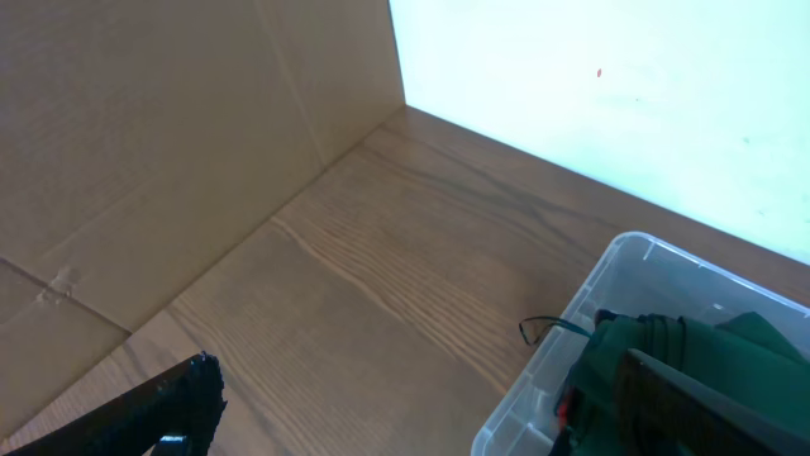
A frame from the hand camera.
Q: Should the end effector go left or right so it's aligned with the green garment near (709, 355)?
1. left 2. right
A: 2.
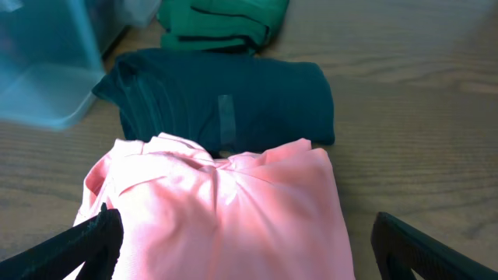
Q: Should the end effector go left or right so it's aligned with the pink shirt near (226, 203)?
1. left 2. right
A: 1.
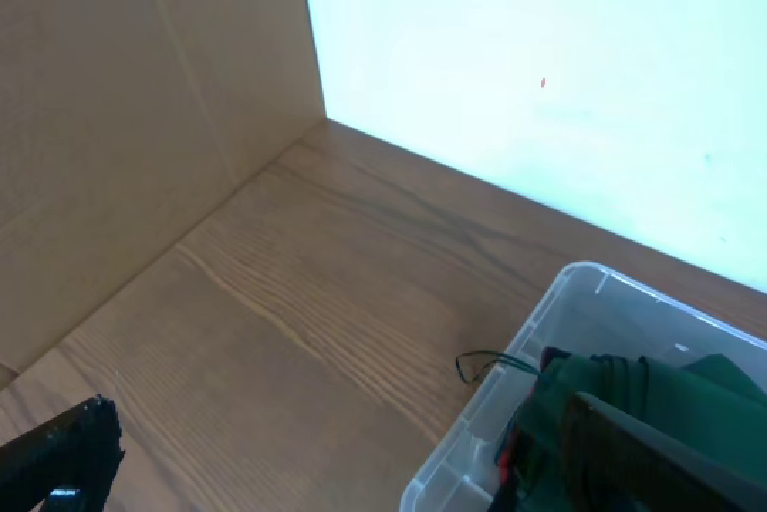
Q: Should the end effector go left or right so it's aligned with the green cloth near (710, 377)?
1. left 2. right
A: 2.
